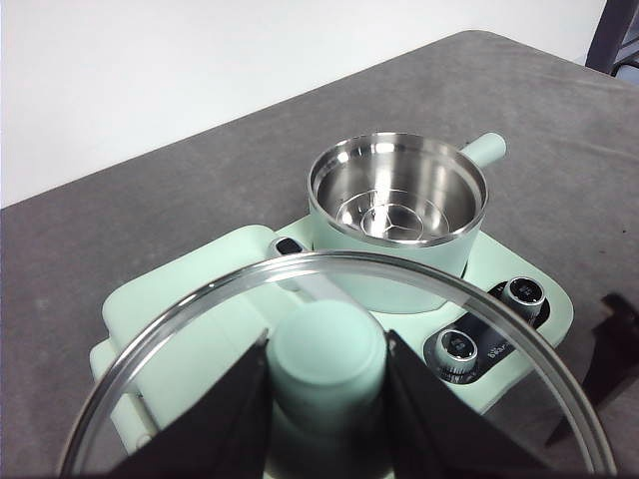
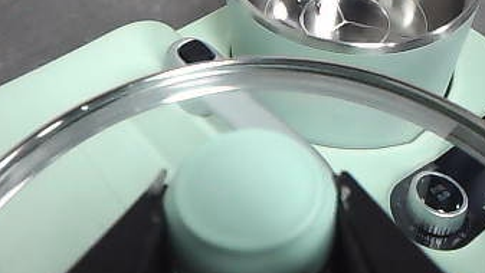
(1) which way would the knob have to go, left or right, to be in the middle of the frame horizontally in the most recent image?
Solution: left
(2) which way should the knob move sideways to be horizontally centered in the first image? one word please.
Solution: left
